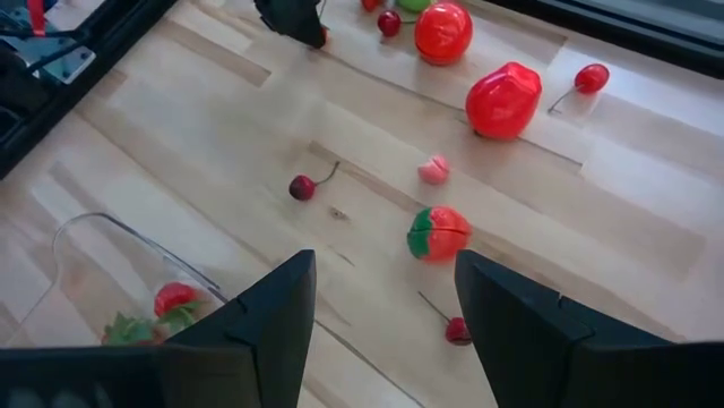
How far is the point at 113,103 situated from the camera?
442mm

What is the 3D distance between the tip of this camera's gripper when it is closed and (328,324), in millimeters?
210

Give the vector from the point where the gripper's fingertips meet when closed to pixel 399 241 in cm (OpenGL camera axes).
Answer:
(2.4, -1.5, -20.4)

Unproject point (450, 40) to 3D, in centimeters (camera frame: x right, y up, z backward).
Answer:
(8.5, 15.0, -34.0)

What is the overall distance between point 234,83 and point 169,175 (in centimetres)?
12.5

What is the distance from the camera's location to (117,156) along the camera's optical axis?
0.409 m

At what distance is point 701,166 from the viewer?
0.950 feet

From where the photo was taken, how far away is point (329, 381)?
0.284m

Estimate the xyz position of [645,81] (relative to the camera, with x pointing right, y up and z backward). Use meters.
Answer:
(0.254, 0.108, -0.324)

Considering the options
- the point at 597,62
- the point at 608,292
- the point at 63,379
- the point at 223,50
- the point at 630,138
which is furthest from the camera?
the point at 223,50

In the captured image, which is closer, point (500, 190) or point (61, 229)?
point (500, 190)

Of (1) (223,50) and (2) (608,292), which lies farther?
(1) (223,50)

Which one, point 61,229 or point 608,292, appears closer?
point 608,292

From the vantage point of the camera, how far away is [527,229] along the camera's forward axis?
0.976 feet

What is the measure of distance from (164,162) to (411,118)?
0.867 ft

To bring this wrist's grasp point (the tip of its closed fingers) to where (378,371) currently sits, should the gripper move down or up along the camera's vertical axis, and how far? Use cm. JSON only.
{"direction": "down", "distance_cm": 11.0}

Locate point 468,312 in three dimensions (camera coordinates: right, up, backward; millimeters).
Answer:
(29, -29, -97)

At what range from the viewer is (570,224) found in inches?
11.50

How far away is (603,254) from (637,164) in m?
0.084

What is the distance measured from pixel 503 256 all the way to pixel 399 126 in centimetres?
15.2

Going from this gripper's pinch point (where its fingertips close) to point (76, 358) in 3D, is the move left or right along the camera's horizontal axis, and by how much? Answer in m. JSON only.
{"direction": "left", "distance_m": 0.037}

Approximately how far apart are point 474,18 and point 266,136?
25.0cm

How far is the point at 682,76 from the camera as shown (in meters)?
0.319

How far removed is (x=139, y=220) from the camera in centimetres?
37.2

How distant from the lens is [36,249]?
383 millimetres

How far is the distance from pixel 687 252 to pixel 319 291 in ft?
0.925

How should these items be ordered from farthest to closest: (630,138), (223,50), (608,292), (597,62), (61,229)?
(223,50)
(61,229)
(597,62)
(630,138)
(608,292)
